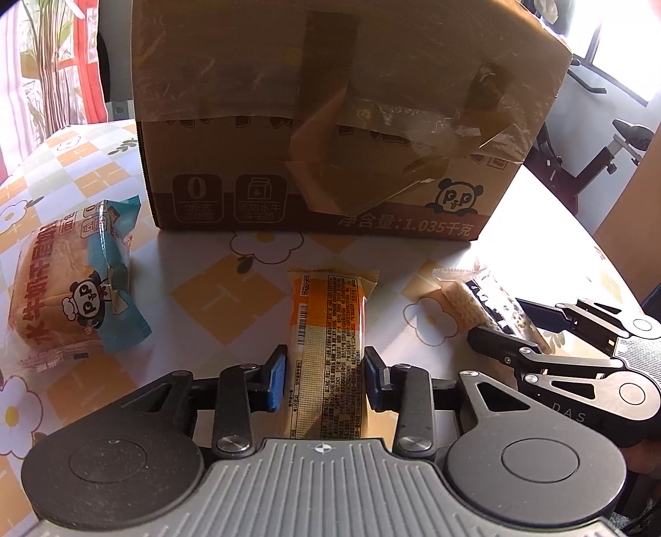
Tell me which of the spot at <217, 352> and the spot at <469, 229> sits nearer to the lens. Reply in plain English.
That's the spot at <217, 352>.
How far into the scene is the spot at <132, 168>, counting from the camera? Reply in plain English.
It's roughly 26.9 centimetres from the lens.
Which object lies further away from the lens, the spot at <334, 416> or the spot at <169, 262>? Reply in plain English.
Probably the spot at <169, 262>.
Measure how far the spot at <469, 229> and the spot at <569, 378> are from each other. Reply in plain English.
I'd say 17.5 centimetres.
camera distance: the spot at <124, 195> less than the spot at <569, 378>?
No.
Compute the norm of the vector from the spot at <124, 195> to the spot at <169, 262>. Reply in plain English.
Around 11.0 centimetres.
